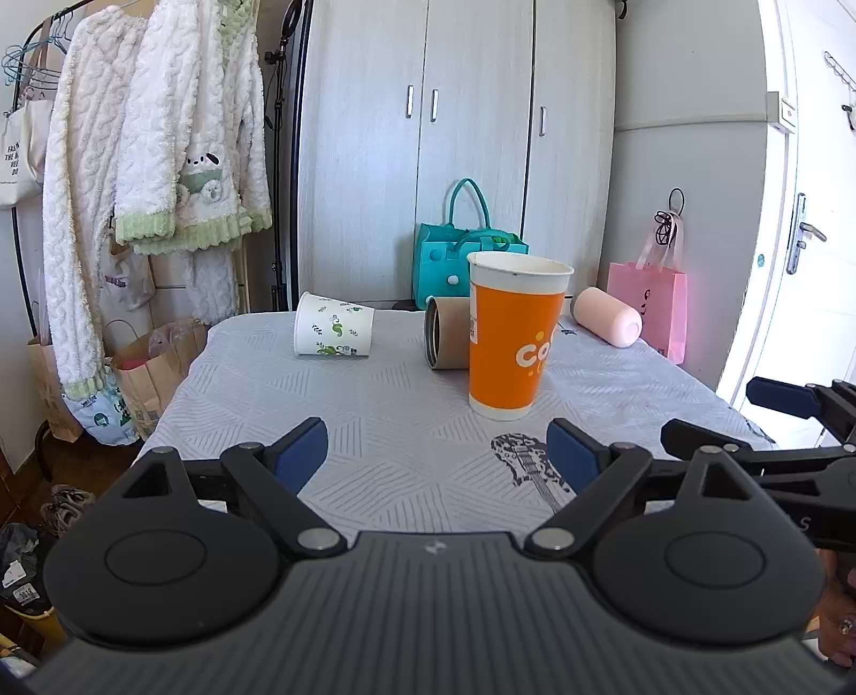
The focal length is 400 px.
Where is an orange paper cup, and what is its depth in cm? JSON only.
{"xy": [511, 334], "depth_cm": 30.8}
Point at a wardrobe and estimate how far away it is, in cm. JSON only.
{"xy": [455, 134], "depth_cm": 106.7}
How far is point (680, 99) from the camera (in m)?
0.873
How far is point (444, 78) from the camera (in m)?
0.994
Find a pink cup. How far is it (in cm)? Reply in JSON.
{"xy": [608, 314], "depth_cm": 52.2}
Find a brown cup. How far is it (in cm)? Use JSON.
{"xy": [447, 333], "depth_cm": 39.0}
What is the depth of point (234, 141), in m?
0.822
